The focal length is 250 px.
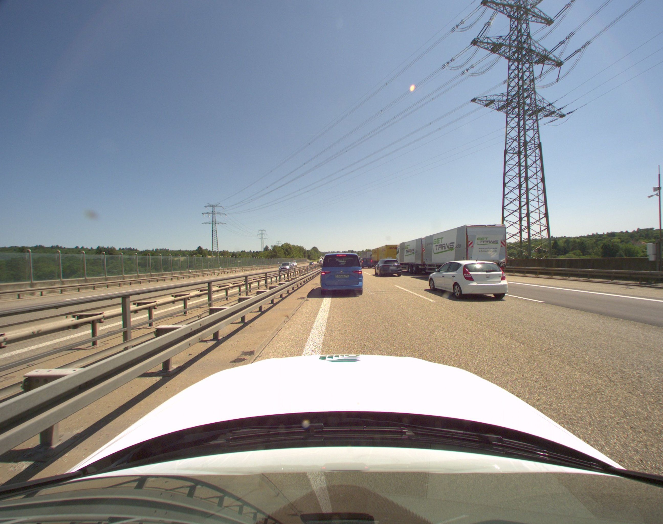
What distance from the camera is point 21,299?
17.1 metres

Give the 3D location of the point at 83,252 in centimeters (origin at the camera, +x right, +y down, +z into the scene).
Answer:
(-2362, -71, 2316)

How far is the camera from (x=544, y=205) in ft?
171

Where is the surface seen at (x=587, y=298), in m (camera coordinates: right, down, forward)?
(9.24, 1.37, 9.11)

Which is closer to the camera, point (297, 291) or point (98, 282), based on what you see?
point (297, 291)

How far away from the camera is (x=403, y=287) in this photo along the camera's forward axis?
1413 cm

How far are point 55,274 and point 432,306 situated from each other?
29.9 metres

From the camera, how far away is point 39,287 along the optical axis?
64.1 feet

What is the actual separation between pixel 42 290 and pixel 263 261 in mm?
60582

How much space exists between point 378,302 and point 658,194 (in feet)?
53.1

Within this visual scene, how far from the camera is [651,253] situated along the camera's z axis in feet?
42.5

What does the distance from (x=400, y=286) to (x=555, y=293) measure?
679 centimetres

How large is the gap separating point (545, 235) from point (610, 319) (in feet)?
195

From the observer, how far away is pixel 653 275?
12.3m

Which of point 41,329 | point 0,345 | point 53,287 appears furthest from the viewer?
point 53,287

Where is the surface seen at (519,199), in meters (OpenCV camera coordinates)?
(39.09, -12.78, 52.86)

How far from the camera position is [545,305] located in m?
7.99

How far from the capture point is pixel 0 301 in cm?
1659

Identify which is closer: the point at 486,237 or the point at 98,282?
the point at 486,237

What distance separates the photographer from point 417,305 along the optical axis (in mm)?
8391

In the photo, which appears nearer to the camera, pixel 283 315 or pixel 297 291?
pixel 283 315

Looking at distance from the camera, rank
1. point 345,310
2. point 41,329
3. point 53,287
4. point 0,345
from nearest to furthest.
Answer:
point 0,345, point 41,329, point 345,310, point 53,287

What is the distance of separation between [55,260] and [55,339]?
23.5 meters
